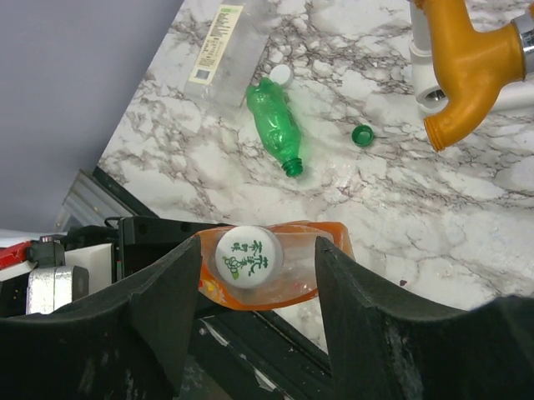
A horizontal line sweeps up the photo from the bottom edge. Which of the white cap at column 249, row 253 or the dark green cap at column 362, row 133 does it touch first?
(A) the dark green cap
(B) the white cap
B
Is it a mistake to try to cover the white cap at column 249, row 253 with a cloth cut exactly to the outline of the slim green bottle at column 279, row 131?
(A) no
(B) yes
A
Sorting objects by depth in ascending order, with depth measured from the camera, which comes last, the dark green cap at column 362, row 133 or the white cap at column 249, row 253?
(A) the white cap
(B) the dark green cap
B
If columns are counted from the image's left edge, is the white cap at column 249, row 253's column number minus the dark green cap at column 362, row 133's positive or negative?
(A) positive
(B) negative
B
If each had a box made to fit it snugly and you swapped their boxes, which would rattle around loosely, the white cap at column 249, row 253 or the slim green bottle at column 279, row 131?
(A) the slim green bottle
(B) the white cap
B
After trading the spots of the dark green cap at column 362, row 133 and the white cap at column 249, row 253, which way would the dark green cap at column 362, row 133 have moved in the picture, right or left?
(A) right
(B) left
B
